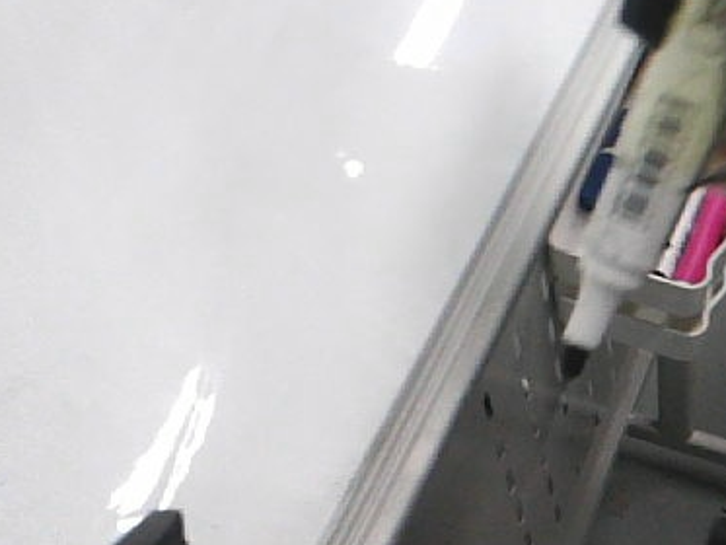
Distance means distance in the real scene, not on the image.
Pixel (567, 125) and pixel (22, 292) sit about 0.19 metres from each other.
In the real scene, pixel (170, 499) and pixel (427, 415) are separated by 0.08 metres, point to point.
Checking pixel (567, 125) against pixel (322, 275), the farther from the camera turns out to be pixel (567, 125).
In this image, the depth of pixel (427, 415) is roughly 0.27 metres.
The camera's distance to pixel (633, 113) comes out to 0.17 metres.
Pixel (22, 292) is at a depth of 0.24 metres.
